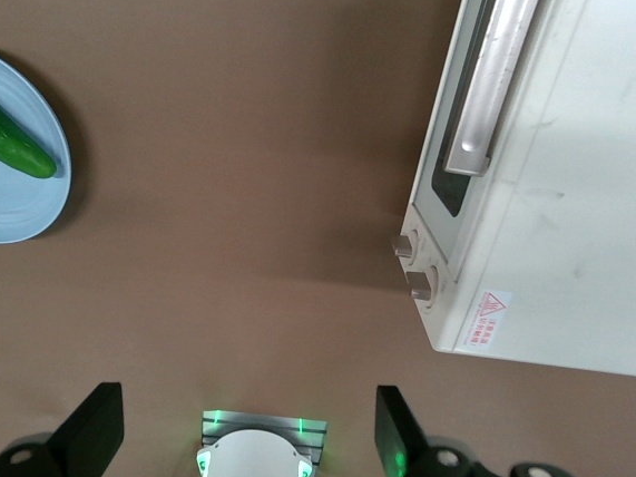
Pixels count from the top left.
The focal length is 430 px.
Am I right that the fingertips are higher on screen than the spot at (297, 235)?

No

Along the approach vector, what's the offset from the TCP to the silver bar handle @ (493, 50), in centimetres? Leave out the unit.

12.0

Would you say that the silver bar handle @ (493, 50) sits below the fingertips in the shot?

No

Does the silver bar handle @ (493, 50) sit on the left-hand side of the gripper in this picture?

No

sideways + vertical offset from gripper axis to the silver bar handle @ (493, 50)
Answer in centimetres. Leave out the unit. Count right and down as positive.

13.4, -15.1

